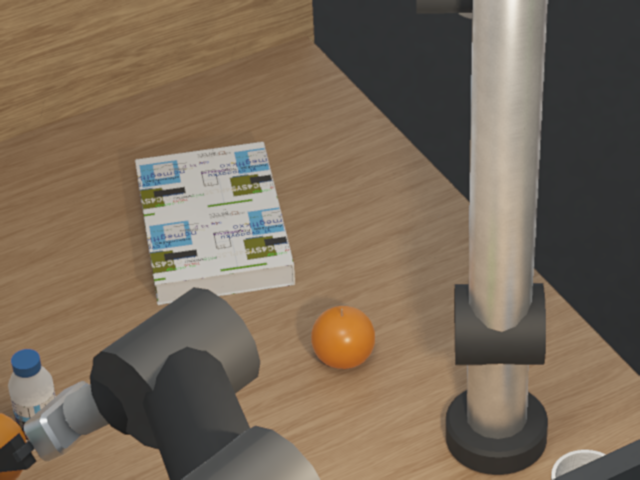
**How far is it from the book at pixel x=214, y=222 over to point x=549, y=462?**
It comes to 1.7 ft.

**Give me the depth of the book at pixel x=214, y=222.**
Maybe 7.3 ft.

**Estimate the true distance between point x=156, y=193 and point x=124, y=97.**
It's about 0.8 ft.

**For this photo, is point x=549, y=462 or point x=156, y=193 closer to the camera?**
Pretty sure it's point x=549, y=462.

**Estimate the camera's range to point x=77, y=260.**
It's about 7.4 ft away.

**What's the distance from my viewpoint to point x=124, y=97?**
8.2 ft from the camera.

**Depth to point x=253, y=288, please.**
Roughly 7.2 ft.

**is point x=245, y=218 further away than 4 ft from cam
Return a boolean.**
true

